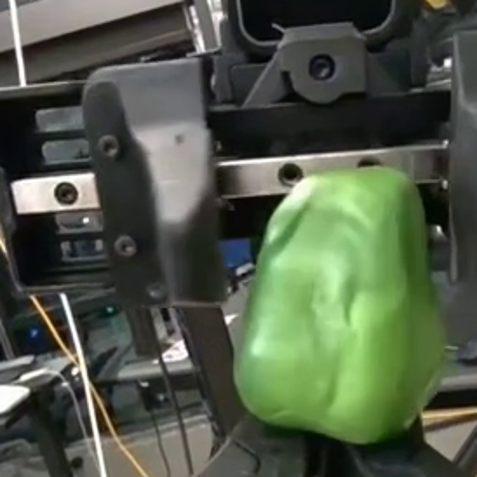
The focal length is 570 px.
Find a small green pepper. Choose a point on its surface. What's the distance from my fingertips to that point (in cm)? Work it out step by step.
Where the fingertips would meet: pixel (313, 391), depth ≈ 11.0 cm
Small green pepper: pixel (338, 305), depth ≈ 8.2 cm
Ahead = object depth - fingertip depth = 8.2 - 11.0 = -2.8 cm
Right of the fingertips ≈ 0.1 cm
Down from the fingertips ≈ -1.7 cm
Straight-line distance = √(ahead² + right² + down²) = √((-2.8)² + 0.1² + (-1.7)²) = 3.3 cm
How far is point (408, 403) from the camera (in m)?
0.078
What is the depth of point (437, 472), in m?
0.065
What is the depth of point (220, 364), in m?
0.541
